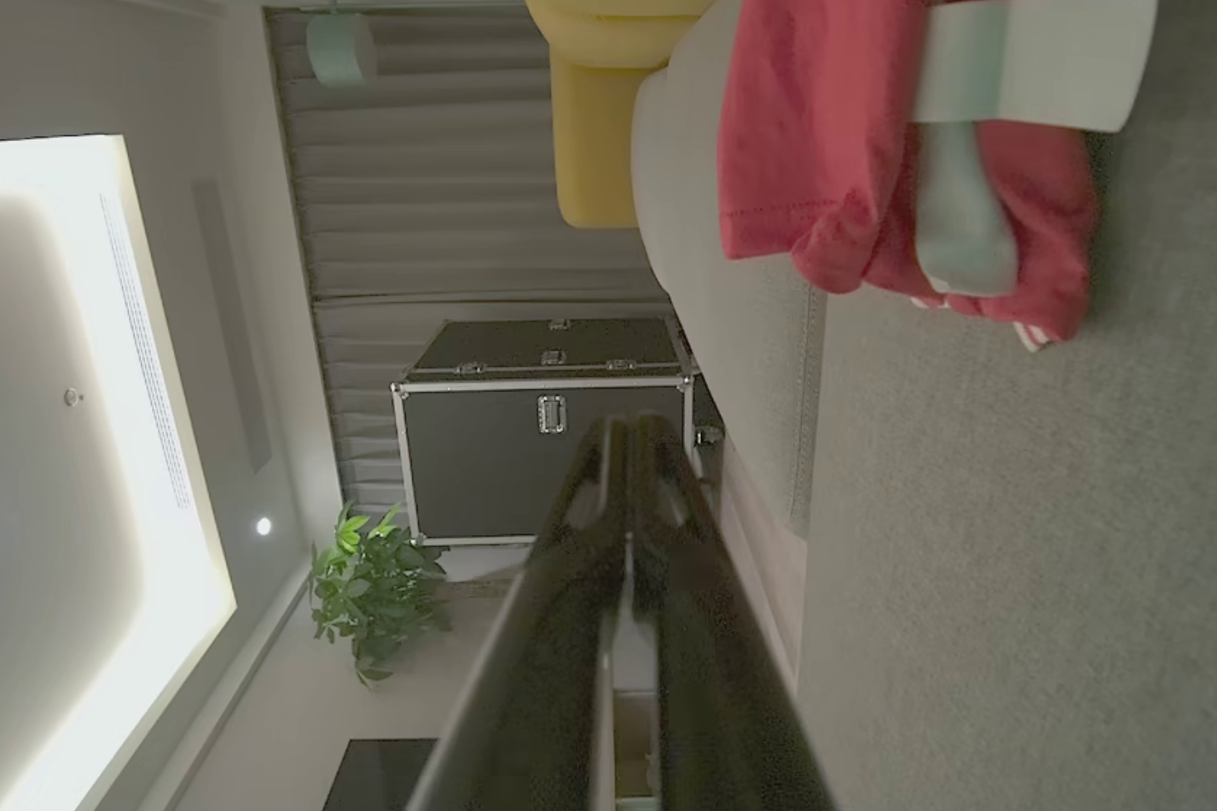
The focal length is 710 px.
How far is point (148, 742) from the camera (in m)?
2.81
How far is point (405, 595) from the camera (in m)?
3.47
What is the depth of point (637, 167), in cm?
242.2
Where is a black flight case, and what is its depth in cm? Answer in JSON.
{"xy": [543, 427], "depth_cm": 283.2}
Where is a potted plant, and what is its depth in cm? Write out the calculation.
Position in the image: (376, 594)
Endpoints: (333, 544), (417, 639)
Size in pixels = √((417 - 333)² + (639 - 544)²) = 127 px
Physical size ≈ 62.3 cm
Distance from the camera = focal length × physical size / size in pixels = 710 × 62.3 / 127 = 348.3 cm
